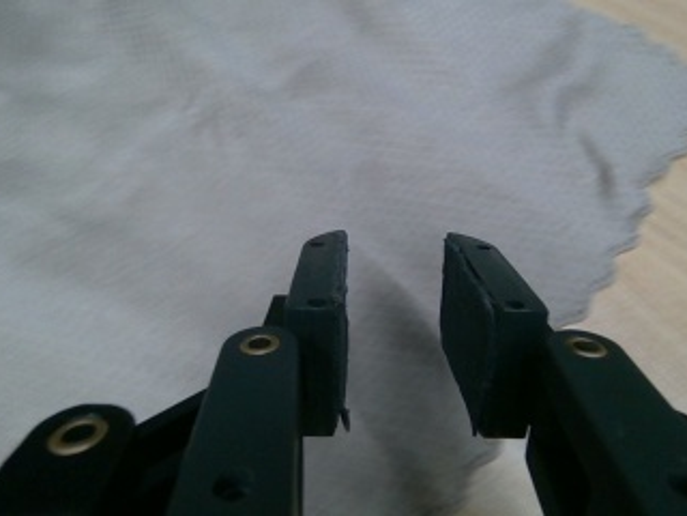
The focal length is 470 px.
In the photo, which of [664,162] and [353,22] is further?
[353,22]

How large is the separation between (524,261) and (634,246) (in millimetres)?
32

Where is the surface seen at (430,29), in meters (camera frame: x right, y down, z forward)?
(0.031, -0.081, 0.164)

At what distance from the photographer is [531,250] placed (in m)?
0.126

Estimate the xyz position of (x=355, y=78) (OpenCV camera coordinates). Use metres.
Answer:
(0.004, -0.059, 0.154)

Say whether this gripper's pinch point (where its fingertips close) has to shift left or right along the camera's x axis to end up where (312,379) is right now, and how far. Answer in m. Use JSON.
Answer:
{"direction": "left", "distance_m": 0.017}

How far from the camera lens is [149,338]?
0.381ft

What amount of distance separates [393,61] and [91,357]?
0.127m

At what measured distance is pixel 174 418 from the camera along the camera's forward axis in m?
0.065

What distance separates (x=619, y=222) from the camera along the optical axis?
129mm

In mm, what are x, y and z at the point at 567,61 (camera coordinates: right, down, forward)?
(77, -67, 157)

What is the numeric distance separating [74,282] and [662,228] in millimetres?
161

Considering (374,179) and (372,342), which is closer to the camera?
(372,342)

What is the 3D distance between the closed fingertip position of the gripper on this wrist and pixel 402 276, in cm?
1.1

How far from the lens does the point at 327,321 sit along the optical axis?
0.073 m

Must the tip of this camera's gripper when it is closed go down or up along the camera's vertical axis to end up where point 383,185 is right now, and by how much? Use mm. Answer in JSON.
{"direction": "up", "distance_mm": 27}

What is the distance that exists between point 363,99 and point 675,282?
10.4cm

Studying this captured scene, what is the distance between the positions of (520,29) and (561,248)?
0.288 feet

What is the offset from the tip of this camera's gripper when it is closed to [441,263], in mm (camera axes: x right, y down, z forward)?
(14, -5, 12)

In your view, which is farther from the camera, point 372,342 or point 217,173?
point 217,173

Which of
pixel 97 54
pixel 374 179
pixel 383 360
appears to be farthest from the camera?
pixel 97 54

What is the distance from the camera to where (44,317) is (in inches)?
4.68

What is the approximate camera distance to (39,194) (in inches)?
5.30

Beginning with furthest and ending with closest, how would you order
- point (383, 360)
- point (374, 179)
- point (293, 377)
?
point (374, 179) → point (383, 360) → point (293, 377)

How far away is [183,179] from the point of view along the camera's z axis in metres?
0.136

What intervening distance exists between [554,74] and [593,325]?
88mm

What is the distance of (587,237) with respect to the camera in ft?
0.417
